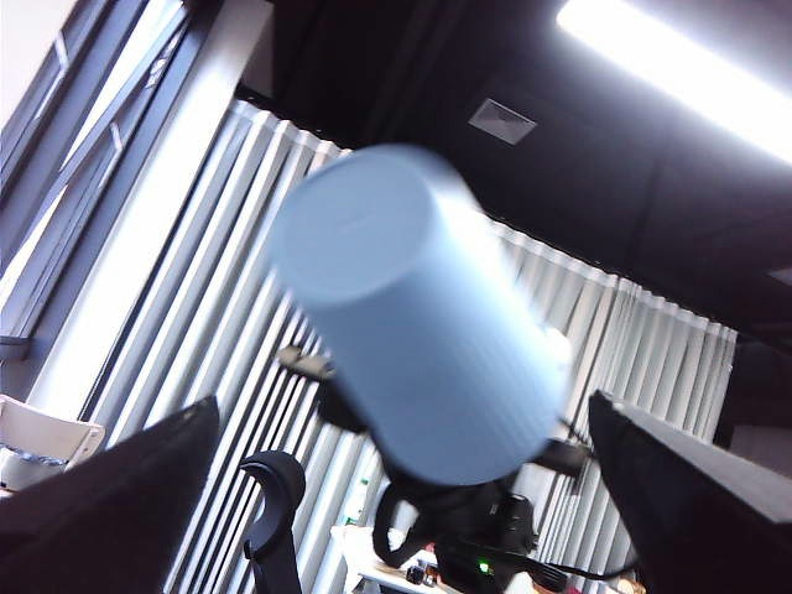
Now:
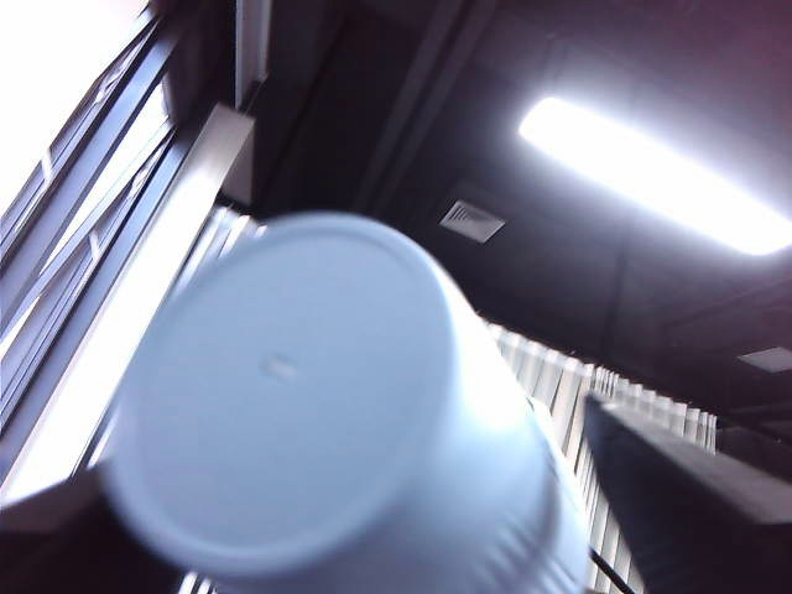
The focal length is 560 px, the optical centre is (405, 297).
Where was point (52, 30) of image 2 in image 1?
out of view
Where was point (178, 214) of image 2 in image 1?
[198, 107]
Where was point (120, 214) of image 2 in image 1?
[139, 105]
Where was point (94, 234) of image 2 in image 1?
[115, 125]
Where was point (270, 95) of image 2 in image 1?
out of view
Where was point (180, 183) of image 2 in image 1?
[198, 74]
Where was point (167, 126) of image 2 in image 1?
[183, 12]
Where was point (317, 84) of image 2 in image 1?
out of view
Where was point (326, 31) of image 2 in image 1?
out of view
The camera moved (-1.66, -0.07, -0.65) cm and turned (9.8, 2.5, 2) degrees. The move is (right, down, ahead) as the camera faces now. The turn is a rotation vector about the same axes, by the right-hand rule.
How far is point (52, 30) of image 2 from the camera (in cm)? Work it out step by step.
In image 1: out of view, so can't triangulate
Depth by eye ≈ 104.5 cm
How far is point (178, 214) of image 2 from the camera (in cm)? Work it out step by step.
In image 1: (198, 107)
Lens distortion: small
Corrected for the turn = (198, 107) rotated by (-9.8, -2.5, -2) degrees = (174, 214)
Shift in x = 174 - 178 = -4 px, too small to triangulate
Depth by eye ≈ 239.6 cm
